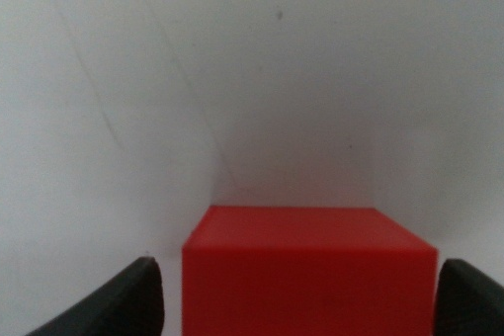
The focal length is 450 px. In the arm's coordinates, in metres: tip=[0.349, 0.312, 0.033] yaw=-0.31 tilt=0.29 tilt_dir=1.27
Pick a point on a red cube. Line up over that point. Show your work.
Red cube: pixel (307, 278)
Where the gripper would land: (296, 296)
Error right in the image ≈ 0.002 m
Error up in the image ≈ 0.011 m
Image right, in the arm's axes = (cos(yaw), sin(yaw)) = (cos(-0.31), sin(-0.31)) = (0.952, -0.305)
Image up, in the arm's axes = (-sin(yaw), cos(yaw)) = (0.305, 0.952)
Move = error right × image right + error up × image up = 0.002 × (0.952, -0.305) + 0.011 × (0.305, 0.952) = (0.005, 0.010) m
Target = tip + move = (0.349, 0.312) + (0.005, 0.010) = (0.354, 0.322) m
Length of the move = √(0.005² + 0.010²) = 0.011 m
Lined up before the move (within 0.02 m)? 0.011 < 0.02, so yes
